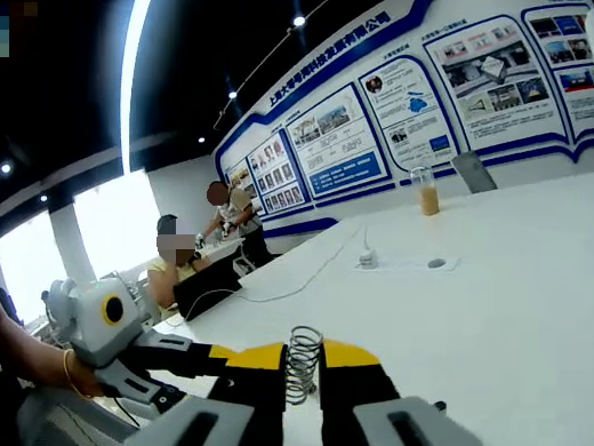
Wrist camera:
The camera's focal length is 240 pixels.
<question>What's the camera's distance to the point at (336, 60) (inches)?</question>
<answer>82.9 inches</answer>
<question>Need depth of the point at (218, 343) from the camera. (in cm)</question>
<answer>43.9 centimeters</answer>
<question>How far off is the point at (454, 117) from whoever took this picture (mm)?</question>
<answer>1551 millimeters</answer>
